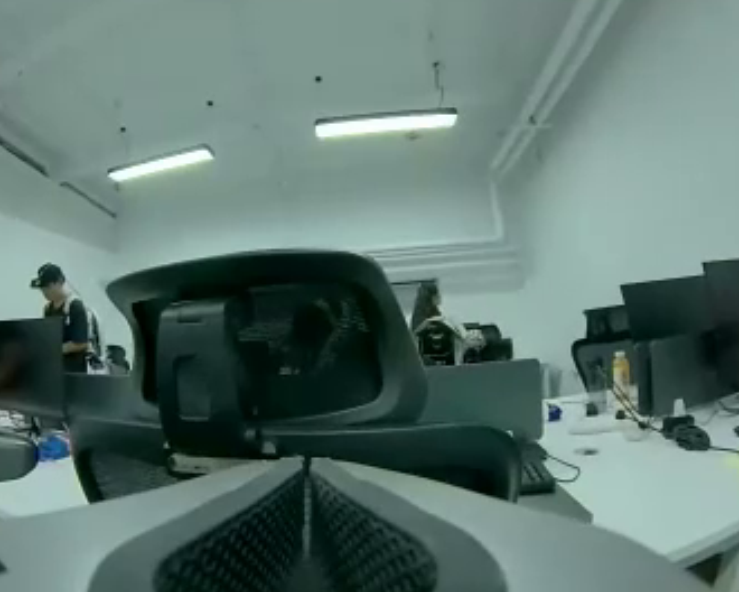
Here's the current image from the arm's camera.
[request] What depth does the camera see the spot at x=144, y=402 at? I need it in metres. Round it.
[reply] 0.3 m
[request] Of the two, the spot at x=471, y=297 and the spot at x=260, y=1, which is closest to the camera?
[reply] The spot at x=260, y=1
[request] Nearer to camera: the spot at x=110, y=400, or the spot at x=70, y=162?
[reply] The spot at x=110, y=400
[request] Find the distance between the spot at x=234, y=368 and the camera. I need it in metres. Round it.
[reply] 0.2 m
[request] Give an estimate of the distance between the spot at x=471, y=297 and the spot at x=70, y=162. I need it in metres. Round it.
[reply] 5.2 m
